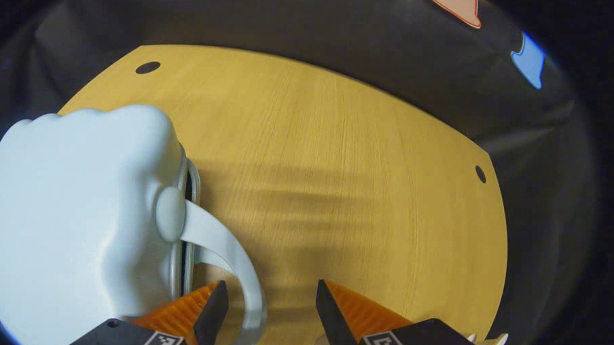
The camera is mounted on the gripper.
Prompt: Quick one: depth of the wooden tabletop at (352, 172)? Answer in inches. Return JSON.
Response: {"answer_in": 12.7}

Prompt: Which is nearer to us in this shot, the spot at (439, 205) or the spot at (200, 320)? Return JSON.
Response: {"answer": "spot at (200, 320)"}

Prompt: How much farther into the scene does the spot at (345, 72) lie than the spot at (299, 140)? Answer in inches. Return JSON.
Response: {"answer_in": 5.1}

